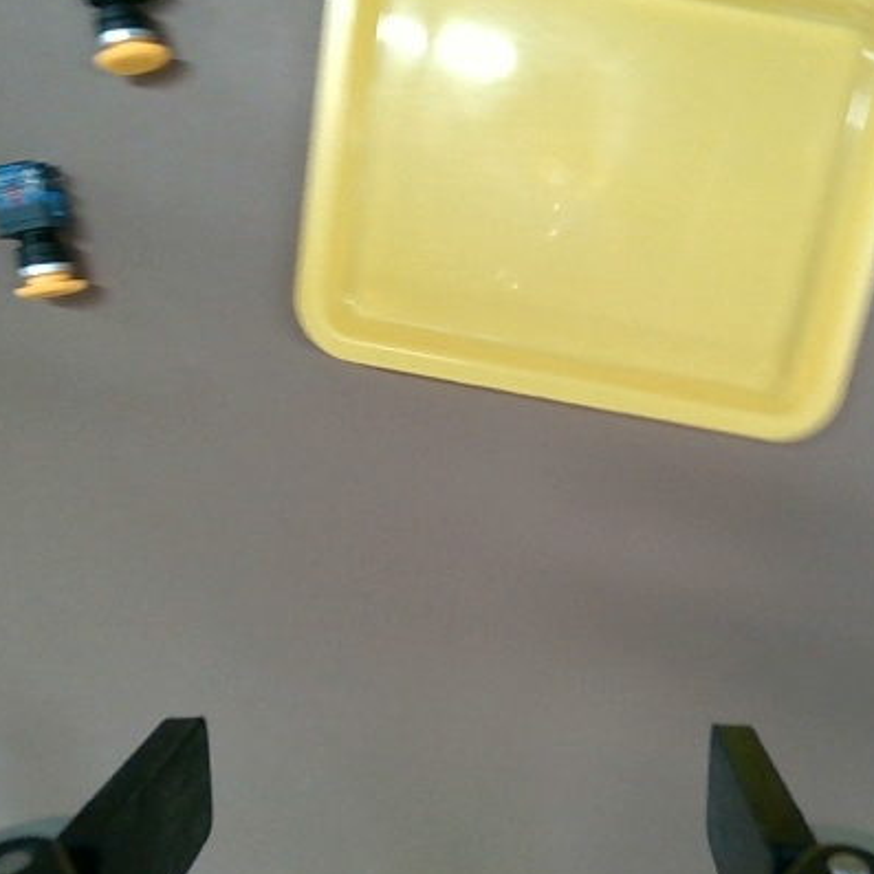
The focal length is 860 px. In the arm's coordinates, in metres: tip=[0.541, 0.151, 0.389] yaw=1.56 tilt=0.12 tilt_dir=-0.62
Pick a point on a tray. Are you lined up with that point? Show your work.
Tray: pixel (613, 148)
Spot straight below the gripper: (541, 398)
Error right in the image ~ 0.043 m
Error up in the image ~ 0.149 m
Image right, in the arm's axes = (cos(yaw), sin(yaw)) = (cos(1.56), sin(1.56)) = (0.011, 1.000)
Image up, in the arm's axes = (-sin(yaw), cos(yaw)) = (-1.000, 0.011)
Move = error right * image right + error up * image up = 0.043 * (0.011, 1.000) + 0.149 * (-1.000, 0.011) = (-0.149, 0.045) m
New position = tip + move = (0.541, 0.151) + (-0.149, 0.045) = (0.392, 0.196) m
Length of the move = sqrt((-0.149)**2 + 0.045**2) = 0.156 m
Lined up (within 0.02 m)? 0.156 >= 0.02, so no
